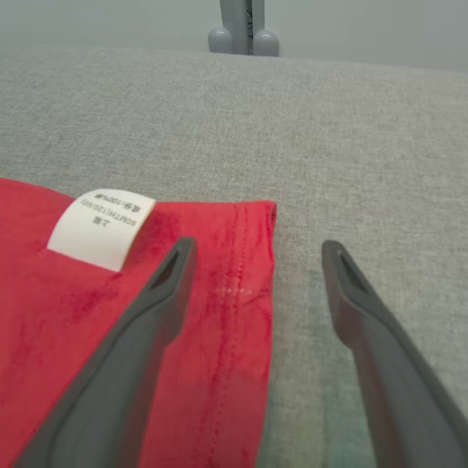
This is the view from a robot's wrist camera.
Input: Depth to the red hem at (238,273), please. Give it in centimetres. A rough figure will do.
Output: Roughly 12 centimetres.
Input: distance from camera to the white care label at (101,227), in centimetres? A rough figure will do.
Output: Approximately 11 centimetres.
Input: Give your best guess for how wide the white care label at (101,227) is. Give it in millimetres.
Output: 25 millimetres or so.
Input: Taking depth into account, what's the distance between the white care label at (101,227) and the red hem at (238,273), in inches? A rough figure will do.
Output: Around 2 inches, point to point.
